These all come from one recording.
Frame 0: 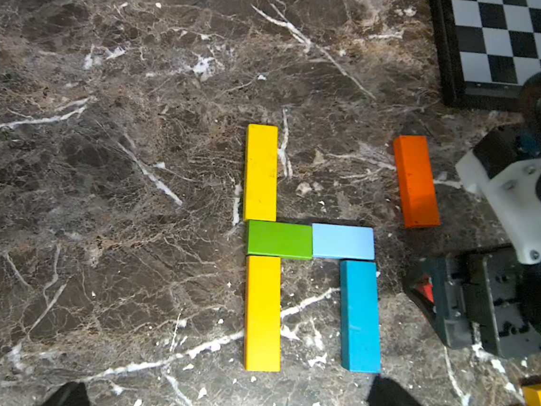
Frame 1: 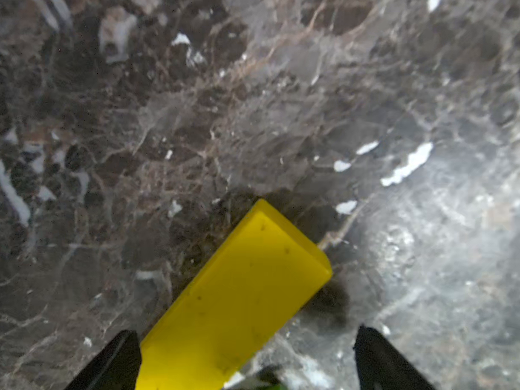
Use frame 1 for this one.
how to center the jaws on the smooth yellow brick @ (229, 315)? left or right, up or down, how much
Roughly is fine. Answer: left 0 cm, up 1 cm
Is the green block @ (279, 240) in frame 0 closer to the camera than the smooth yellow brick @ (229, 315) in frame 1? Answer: no
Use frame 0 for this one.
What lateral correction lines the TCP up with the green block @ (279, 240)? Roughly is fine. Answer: right 5 cm
